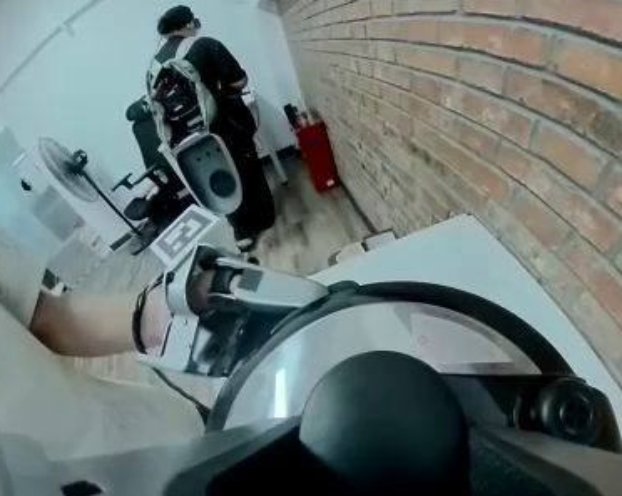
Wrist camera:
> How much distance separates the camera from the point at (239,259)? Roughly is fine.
Roughly 9 inches from the viewpoint.
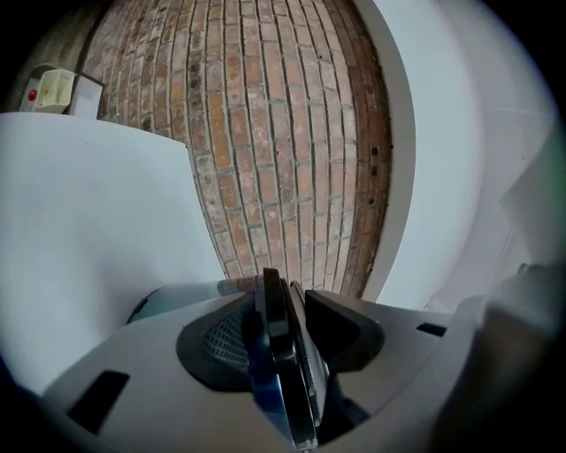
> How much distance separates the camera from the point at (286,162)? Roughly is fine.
Roughly 15 inches from the viewpoint.
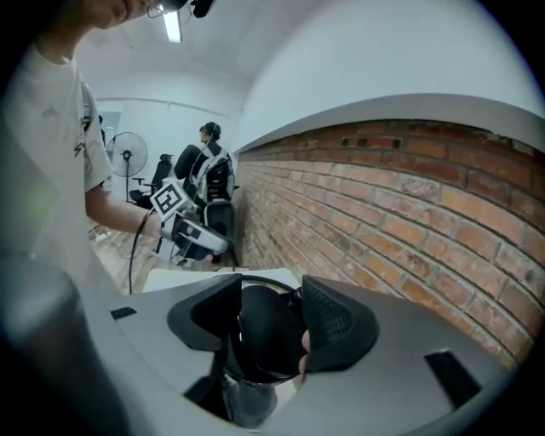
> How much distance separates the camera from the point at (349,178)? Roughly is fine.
Roughly 16 inches from the viewpoint.
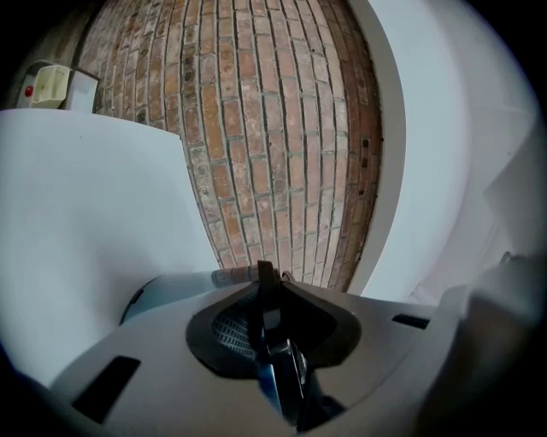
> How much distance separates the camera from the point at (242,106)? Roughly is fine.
Roughly 11 inches from the viewpoint.
